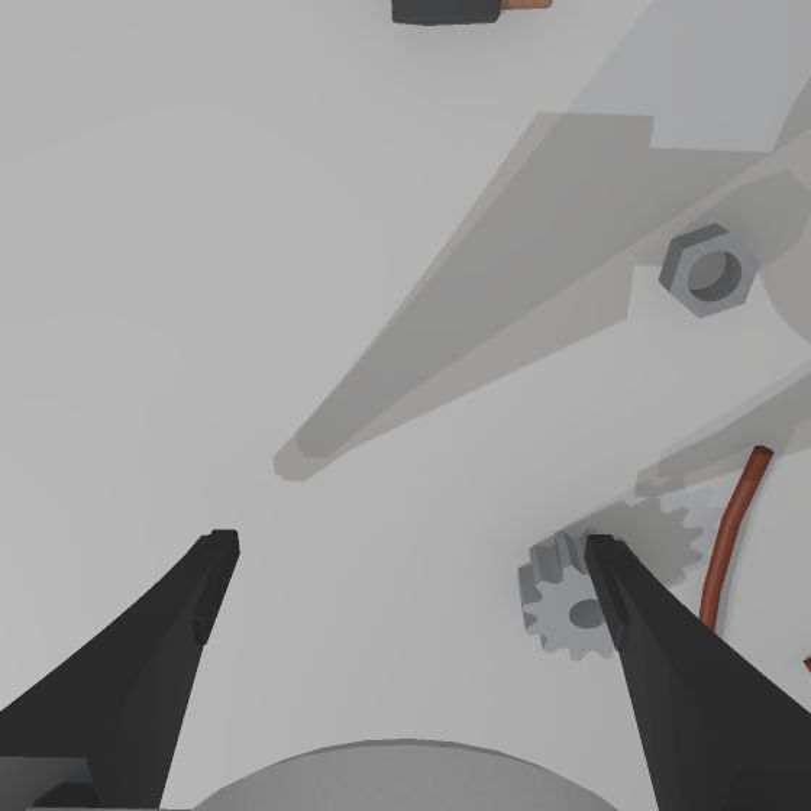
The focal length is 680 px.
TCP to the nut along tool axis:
7 mm
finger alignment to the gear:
37 mm right, 16 mm down
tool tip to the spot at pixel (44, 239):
109 mm
